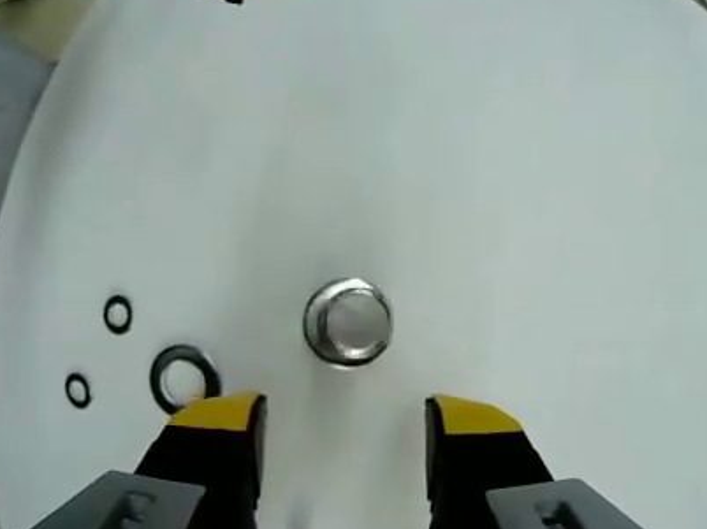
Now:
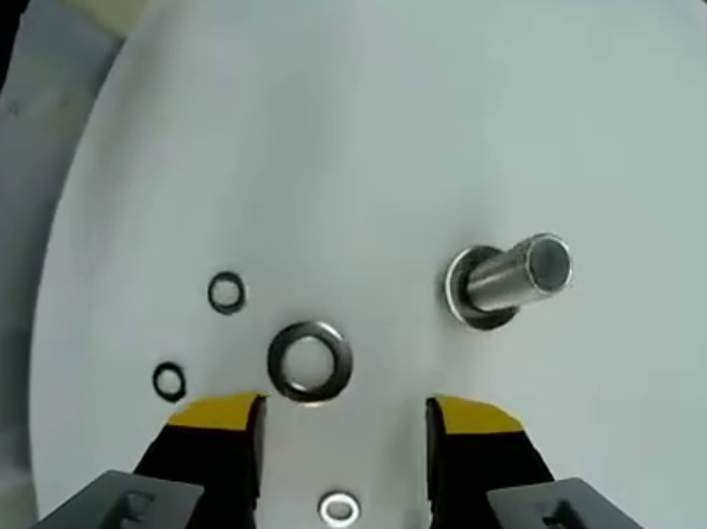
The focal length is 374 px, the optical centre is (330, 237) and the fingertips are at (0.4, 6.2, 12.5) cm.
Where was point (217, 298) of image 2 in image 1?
[111, 319]
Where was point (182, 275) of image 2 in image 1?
[86, 296]
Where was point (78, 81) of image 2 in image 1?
[12, 107]
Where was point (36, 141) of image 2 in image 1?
out of view
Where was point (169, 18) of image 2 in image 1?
[95, 45]
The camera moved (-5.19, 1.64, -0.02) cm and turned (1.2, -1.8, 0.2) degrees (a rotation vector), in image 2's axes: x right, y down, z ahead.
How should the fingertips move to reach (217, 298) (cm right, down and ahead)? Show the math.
Match in image 1: (111, 319)
Lens distortion: too large to triangulate
Depth by eye ≈ 16.1 cm
Right of the camera ≈ -5.1 cm
Down from the camera ≈ 2.7 cm
From the fingertips = (right, down, depth) − fingertips = (-5.1, 2.7, 16.1) − (0.4, 6.2, 12.5) = (-5.5, -3.5, 3.6) cm
Would the fingertips close on that exact spot? no
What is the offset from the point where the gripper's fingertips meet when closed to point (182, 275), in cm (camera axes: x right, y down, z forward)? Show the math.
Match in image 1: (86, 296)
Lens distortion: too large to triangulate
Depth by eye ≈ 16.4 cm
Right of the camera ≈ -6.9 cm
Down from the camera ≈ 1.8 cm
From the fingertips = (right, down, depth) − fingertips = (-6.9, 1.8, 16.4) − (0.4, 6.2, 12.5) = (-7.3, -4.4, 3.9) cm
Would the fingertips close on that exact spot? no
